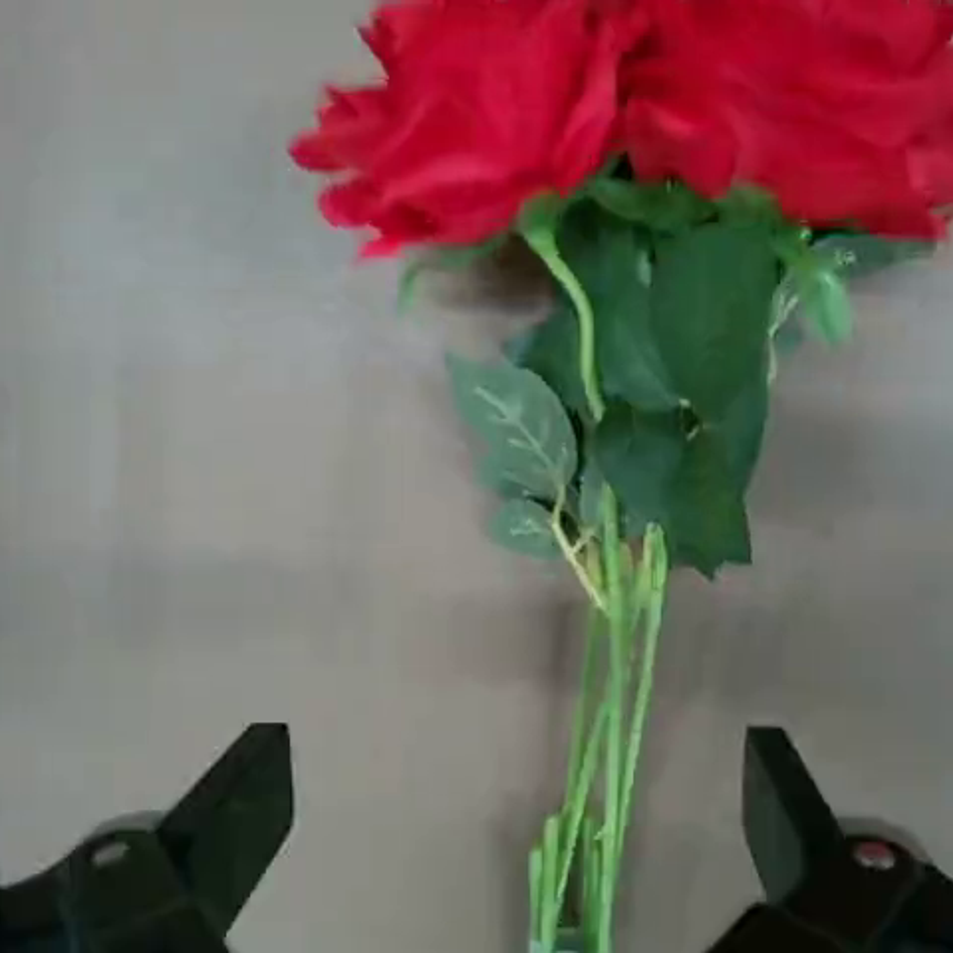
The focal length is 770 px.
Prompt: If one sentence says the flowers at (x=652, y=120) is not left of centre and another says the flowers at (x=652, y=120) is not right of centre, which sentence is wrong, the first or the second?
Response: The second.

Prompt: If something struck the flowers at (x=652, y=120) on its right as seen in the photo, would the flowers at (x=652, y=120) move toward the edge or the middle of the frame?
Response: The middle.

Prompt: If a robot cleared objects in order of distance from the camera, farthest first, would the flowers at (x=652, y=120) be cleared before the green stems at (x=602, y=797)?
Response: No.

